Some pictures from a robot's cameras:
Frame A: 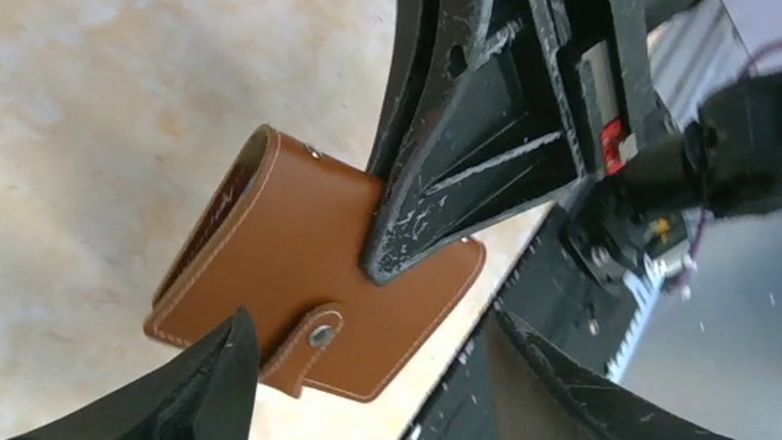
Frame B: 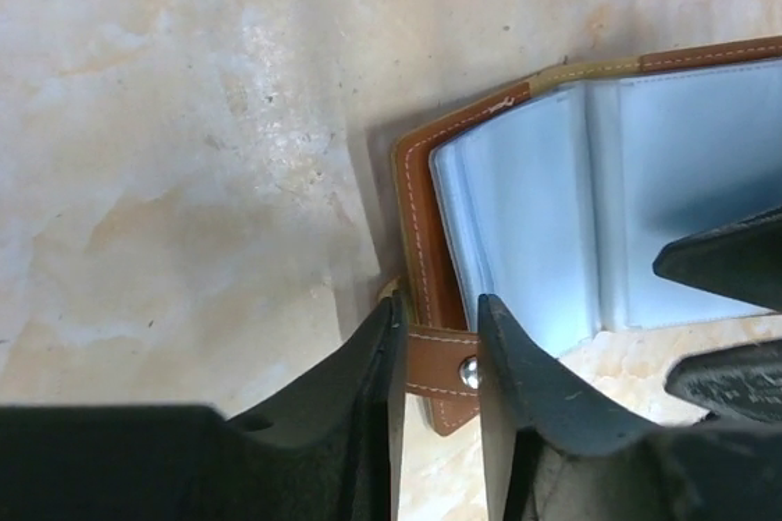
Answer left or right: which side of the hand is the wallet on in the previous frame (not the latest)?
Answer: left
